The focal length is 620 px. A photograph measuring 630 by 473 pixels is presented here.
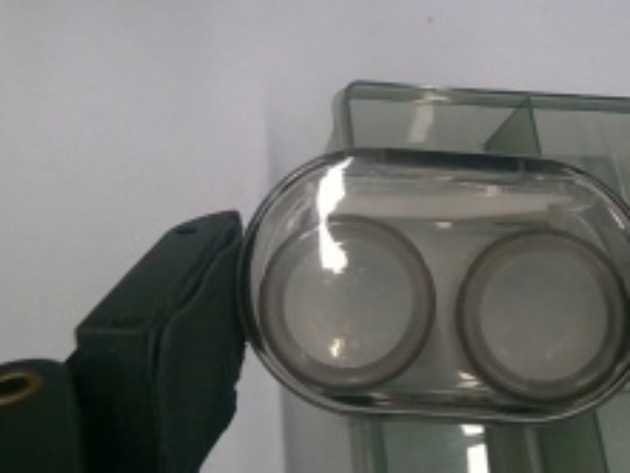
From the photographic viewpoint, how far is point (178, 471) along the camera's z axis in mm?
74

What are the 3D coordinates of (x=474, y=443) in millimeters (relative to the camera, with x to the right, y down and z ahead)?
(53, 68, 203)

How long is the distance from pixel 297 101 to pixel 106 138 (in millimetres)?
68

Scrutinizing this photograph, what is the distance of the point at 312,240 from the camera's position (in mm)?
87

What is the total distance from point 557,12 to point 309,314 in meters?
0.25

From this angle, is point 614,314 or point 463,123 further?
point 463,123

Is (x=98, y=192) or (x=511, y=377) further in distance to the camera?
(x=98, y=192)

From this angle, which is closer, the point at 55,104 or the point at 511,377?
the point at 511,377

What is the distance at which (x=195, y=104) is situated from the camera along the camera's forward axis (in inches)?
8.95

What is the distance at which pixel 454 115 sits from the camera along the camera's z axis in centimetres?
20.6

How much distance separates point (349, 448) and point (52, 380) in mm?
141

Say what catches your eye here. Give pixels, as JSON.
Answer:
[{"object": "clear oval case", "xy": [443, 294]}]

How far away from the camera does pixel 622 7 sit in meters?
0.28

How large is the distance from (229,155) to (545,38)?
0.504 feet

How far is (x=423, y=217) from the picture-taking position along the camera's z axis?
8.7 cm

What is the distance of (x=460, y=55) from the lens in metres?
0.26

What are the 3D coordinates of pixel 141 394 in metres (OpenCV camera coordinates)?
(-0.018, 0.017, 0.068)

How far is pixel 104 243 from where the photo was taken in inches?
8.10
